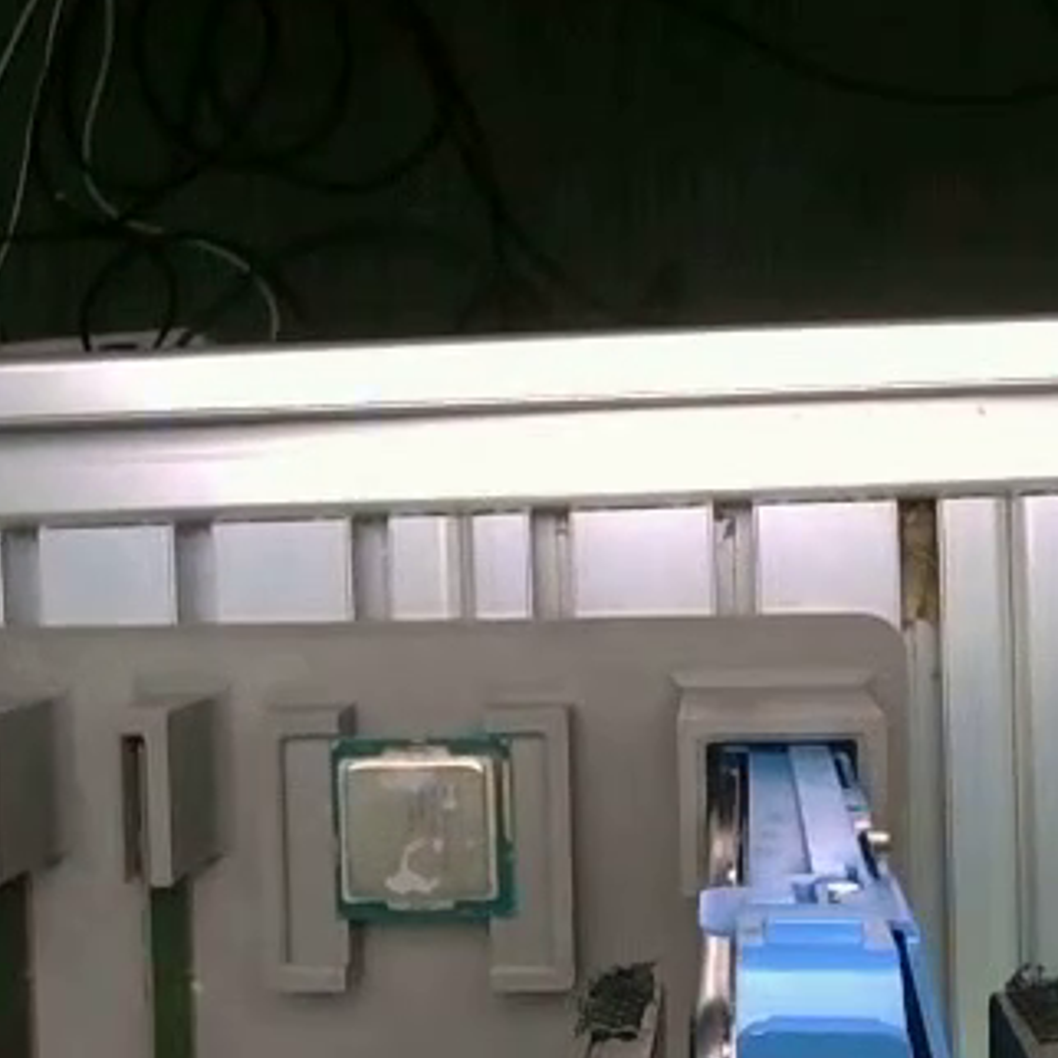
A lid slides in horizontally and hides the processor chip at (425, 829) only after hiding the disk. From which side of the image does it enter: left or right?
right

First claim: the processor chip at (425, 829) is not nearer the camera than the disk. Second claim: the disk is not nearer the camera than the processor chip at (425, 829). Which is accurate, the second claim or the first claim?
the first claim

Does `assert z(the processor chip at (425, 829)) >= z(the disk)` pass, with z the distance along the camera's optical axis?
yes

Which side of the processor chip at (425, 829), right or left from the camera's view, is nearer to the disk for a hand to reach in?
right

